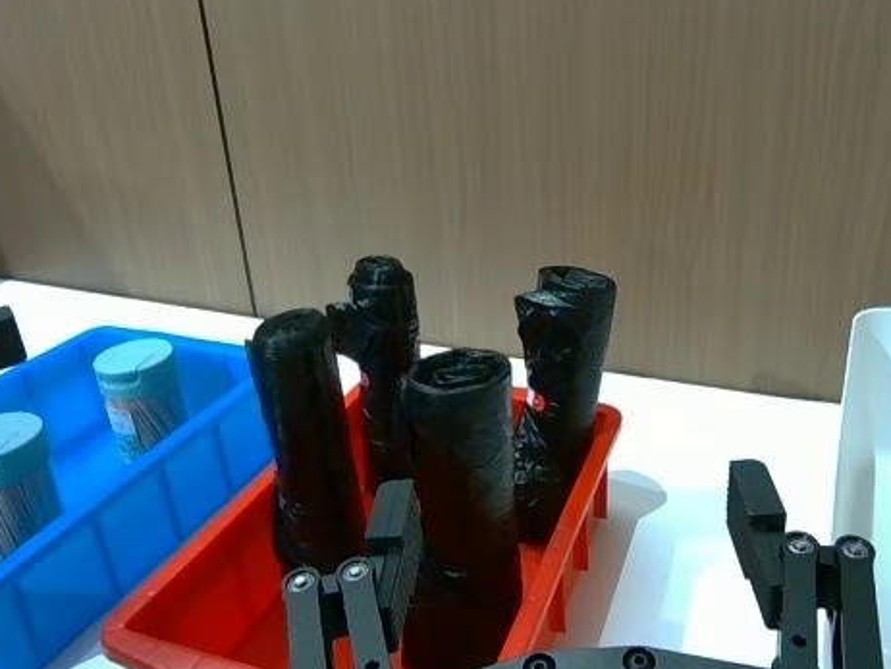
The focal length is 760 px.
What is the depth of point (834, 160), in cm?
54.5
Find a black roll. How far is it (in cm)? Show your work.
Position in the image: (317, 513)
Opposite edges: (272, 446), (348, 435)
Size in the image = sqrt((348 - 272)**2 + (446 - 435)**2) = 77 px
Real size ~ 3.7 cm
Distance = focal length * real size / size in the image = 760 * 3.7 / 77 = 36.5 cm
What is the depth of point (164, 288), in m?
0.789
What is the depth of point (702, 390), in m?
0.633
